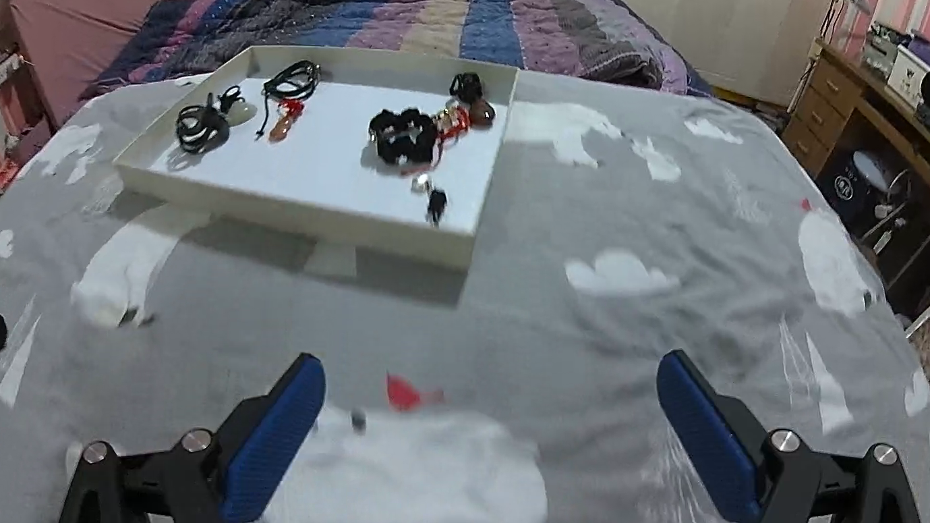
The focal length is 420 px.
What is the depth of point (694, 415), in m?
0.09
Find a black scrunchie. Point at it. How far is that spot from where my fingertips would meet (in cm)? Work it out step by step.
Where the fingertips would meet: pixel (491, 348), depth ~ 12.9 cm
Black scrunchie: pixel (407, 135), depth ~ 32.1 cm
Forward = object depth - fingertip depth = 32.1 - 12.9 = 19.2 cm
Right of the fingertips ~ -6.6 cm
Down from the fingertips ~ -11.4 cm
Total distance = sqrt(forward**2 + right**2 + down**2) = sqrt(19.2**2 + (-6.6)**2 + (-11.4)**2) = 23.3 cm
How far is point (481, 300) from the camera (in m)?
0.24
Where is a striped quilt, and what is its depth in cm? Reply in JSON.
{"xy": [478, 7], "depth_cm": 134.4}
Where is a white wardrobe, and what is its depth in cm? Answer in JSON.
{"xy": [736, 1], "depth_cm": 189.3}
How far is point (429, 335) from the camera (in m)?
0.23
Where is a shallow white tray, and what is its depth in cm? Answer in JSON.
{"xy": [320, 184], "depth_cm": 30.2}
